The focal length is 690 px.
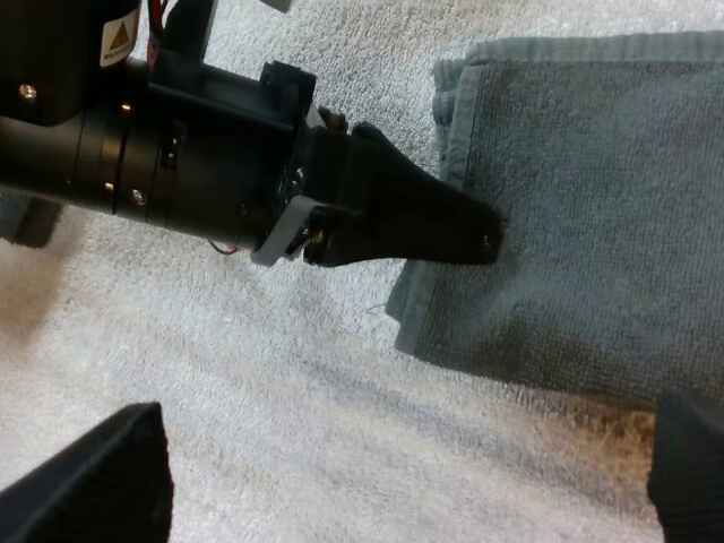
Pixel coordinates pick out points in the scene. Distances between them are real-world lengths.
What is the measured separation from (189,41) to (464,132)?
14.0cm

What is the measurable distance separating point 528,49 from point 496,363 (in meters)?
0.143

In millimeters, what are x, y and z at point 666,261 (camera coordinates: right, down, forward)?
(116, -8, 270)

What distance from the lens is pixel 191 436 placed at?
365mm

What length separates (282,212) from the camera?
0.213 metres

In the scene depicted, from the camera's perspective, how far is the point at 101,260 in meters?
0.418

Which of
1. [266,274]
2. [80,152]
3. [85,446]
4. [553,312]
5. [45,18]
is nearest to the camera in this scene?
[85,446]

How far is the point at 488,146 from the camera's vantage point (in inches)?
12.29

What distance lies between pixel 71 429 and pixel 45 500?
0.368 metres

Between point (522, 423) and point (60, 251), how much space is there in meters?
0.305

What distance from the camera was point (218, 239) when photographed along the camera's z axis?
0.772 feet

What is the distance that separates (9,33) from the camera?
0.172 metres

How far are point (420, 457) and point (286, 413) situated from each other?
0.242 feet

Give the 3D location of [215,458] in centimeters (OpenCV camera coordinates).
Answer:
(-8.0, 9.1, 35.7)

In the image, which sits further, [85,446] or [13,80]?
[13,80]

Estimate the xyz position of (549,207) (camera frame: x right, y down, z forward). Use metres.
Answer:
(0.077, -0.032, 0.296)

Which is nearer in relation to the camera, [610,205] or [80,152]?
[80,152]

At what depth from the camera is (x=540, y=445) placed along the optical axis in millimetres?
286

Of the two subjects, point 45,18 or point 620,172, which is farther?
point 620,172

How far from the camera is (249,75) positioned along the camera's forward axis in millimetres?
390

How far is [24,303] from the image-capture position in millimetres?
441

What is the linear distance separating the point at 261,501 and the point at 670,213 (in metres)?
0.228

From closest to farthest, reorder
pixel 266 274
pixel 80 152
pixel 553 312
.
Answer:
pixel 80 152
pixel 553 312
pixel 266 274
